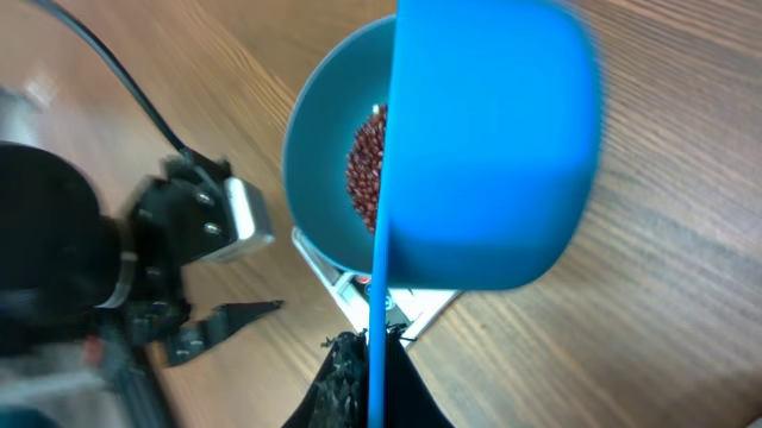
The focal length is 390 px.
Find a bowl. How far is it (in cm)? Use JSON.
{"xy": [348, 82], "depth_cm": 28.7}
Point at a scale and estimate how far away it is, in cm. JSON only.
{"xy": [413, 304], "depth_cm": 30.0}
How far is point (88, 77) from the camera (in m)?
0.68
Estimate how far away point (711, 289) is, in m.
0.23
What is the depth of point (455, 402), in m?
0.29
